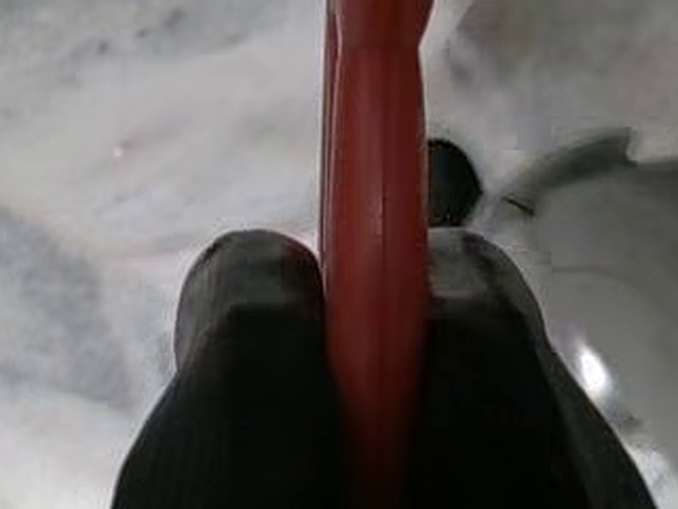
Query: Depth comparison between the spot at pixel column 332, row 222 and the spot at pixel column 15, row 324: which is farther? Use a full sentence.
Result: In terms of distance to the camera, between the spot at pixel column 332, row 222 and the spot at pixel column 15, row 324 the larger belongs to the spot at pixel column 15, row 324.
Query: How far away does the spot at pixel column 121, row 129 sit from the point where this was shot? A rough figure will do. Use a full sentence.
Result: From the viewpoint of this photo, the spot at pixel column 121, row 129 is 25 in away.
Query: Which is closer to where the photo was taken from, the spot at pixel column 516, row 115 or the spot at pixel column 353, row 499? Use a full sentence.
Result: For the spot at pixel column 516, row 115 versus the spot at pixel column 353, row 499, closer to the camera is the spot at pixel column 353, row 499.
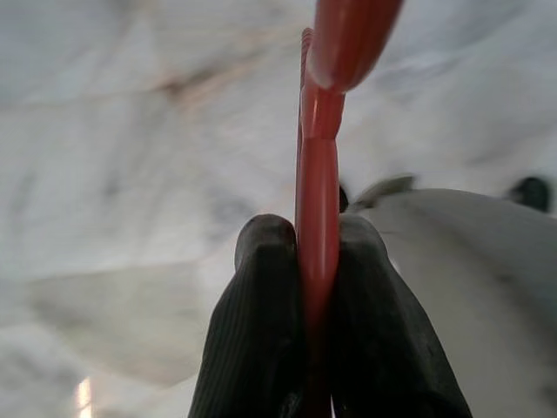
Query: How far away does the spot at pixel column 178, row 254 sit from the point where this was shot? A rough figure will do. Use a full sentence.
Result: From the viewpoint of this photo, the spot at pixel column 178, row 254 is 27 in away.
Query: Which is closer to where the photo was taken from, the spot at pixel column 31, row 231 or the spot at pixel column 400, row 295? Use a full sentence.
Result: For the spot at pixel column 31, row 231 versus the spot at pixel column 400, row 295, closer to the camera is the spot at pixel column 400, row 295.
